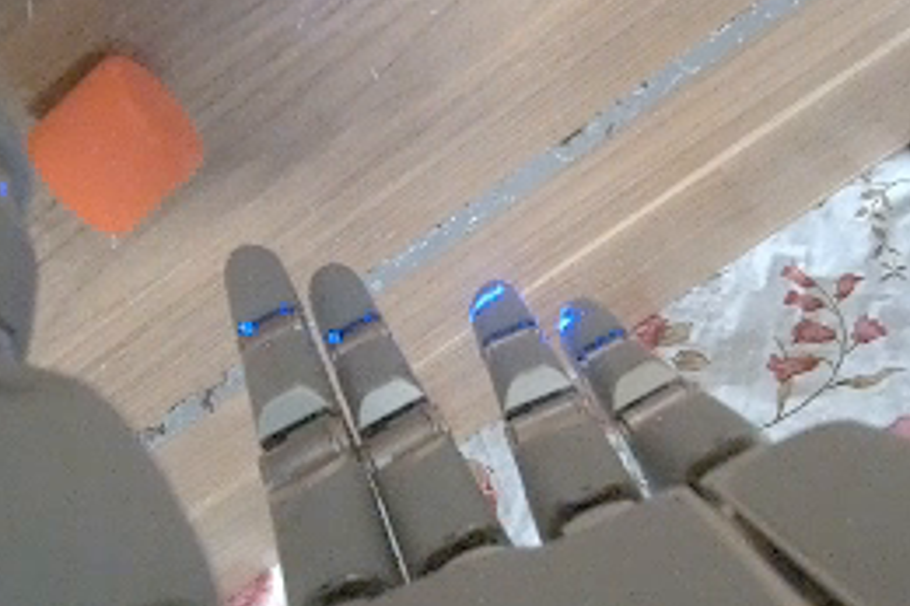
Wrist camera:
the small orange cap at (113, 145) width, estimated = 3.0 cm
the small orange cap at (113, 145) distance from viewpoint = 16.0 cm
